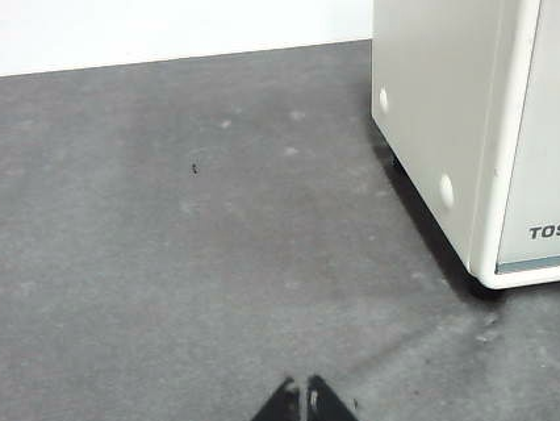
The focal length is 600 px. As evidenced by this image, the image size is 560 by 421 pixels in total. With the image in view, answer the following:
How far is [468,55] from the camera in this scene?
254 millimetres

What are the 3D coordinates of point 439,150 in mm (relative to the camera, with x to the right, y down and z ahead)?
(81, -30, 301)

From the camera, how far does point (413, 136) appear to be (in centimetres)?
34.4

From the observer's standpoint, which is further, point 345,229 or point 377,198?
point 377,198

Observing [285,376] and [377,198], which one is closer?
[285,376]

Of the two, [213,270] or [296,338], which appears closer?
[296,338]

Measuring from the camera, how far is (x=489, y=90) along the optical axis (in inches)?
9.27

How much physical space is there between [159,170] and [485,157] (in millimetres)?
279

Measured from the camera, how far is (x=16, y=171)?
478mm

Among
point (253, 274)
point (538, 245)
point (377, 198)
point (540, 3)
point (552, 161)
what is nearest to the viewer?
point (540, 3)

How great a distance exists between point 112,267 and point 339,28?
1.502 ft

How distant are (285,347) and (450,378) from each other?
0.079m

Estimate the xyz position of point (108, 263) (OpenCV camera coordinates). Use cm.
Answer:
(-10.3, 3.2, 36.1)

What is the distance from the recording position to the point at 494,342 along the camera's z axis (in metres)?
0.278

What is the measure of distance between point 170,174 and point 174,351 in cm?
19.3

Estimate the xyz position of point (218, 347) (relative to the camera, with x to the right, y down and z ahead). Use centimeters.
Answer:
(-3.0, 6.8, 29.2)

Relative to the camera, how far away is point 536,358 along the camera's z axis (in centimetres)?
26.8

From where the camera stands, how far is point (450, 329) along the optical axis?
0.289 meters

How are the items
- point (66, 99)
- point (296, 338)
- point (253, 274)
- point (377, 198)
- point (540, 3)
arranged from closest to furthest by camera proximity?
point (540, 3) < point (296, 338) < point (253, 274) < point (377, 198) < point (66, 99)

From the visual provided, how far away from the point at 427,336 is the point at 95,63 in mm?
534

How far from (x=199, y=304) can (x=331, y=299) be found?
72 mm

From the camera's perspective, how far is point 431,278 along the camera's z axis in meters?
0.324

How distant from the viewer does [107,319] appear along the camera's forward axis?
317 millimetres
